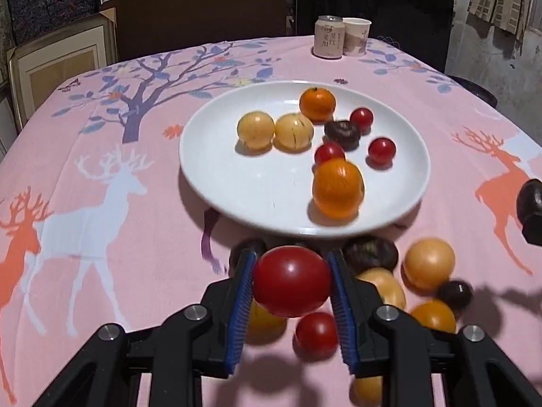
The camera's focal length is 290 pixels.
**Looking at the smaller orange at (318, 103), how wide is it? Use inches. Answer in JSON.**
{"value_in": 1.8}

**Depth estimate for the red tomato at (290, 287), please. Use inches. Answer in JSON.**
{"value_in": 3.9}

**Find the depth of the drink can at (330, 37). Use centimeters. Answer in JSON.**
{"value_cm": 54.6}

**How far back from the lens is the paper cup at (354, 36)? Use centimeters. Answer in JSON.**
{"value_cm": 56.7}

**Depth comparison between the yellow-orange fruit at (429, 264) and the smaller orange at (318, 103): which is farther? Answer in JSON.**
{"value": "smaller orange"}

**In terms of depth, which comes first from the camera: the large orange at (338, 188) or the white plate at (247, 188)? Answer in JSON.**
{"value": "large orange"}

